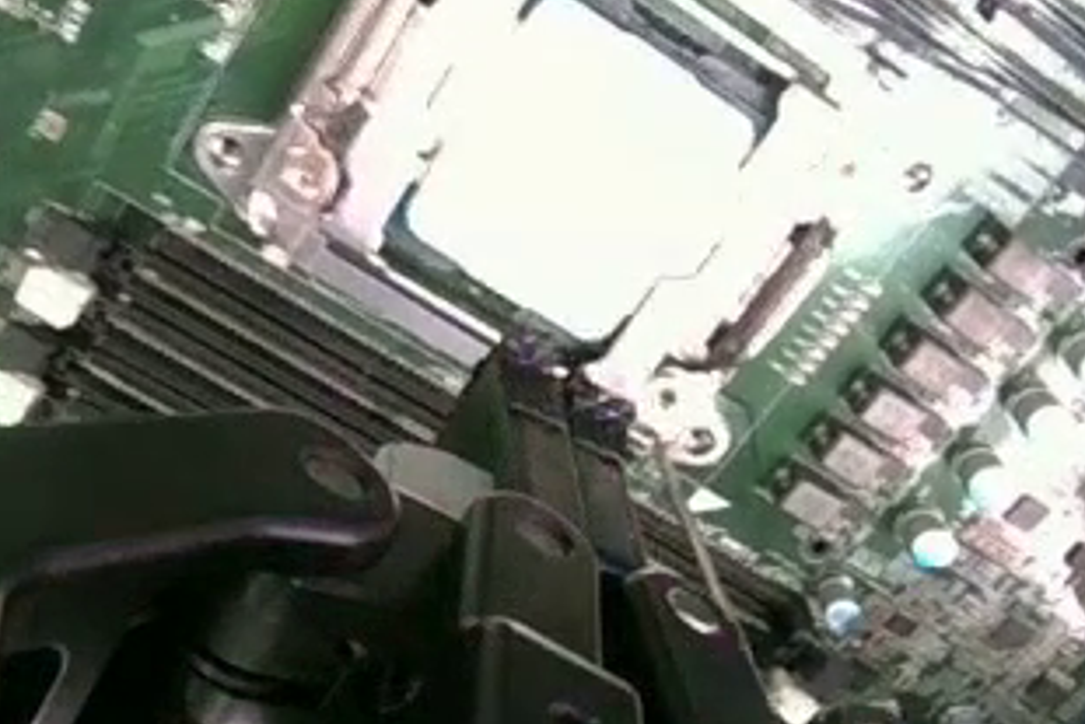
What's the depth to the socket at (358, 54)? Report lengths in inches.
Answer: It's 8.1 inches away.
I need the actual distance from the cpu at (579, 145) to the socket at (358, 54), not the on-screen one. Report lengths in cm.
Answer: It comes to 3.5 centimetres.
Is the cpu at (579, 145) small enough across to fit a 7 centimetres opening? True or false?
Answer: true
